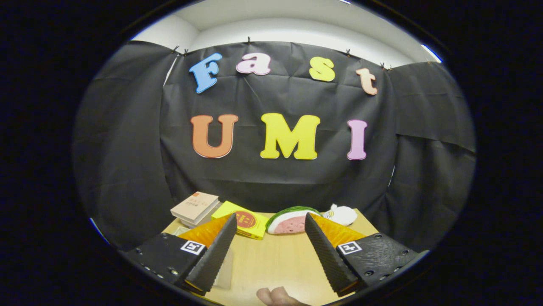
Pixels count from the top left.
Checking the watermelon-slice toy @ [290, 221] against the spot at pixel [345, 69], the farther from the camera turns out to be the spot at pixel [345, 69].
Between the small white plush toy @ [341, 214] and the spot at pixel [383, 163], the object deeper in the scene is the spot at pixel [383, 163].
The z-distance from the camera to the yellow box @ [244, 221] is 568 millimetres.
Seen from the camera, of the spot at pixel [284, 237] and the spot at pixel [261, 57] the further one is the spot at pixel [261, 57].
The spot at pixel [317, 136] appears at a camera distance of 791 millimetres.
